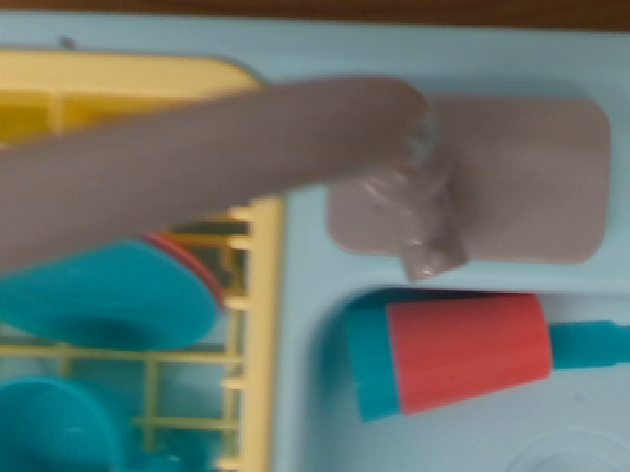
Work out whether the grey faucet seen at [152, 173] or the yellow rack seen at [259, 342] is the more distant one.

yellow rack

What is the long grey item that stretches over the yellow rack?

It is a toy-like faucet.

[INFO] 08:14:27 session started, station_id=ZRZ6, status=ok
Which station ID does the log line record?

ZRZ6

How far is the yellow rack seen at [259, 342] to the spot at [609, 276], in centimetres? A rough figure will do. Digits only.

11

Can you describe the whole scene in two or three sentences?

This looks like a toy kitchen sink seen from above, with a grey faucet reaching across it. A yellow rack holding teal dishes is on the left, and a red and teal object lies in the basin on the right.

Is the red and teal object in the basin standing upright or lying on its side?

It is lying on its side.

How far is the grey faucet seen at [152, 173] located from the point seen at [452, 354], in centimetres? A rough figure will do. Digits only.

20

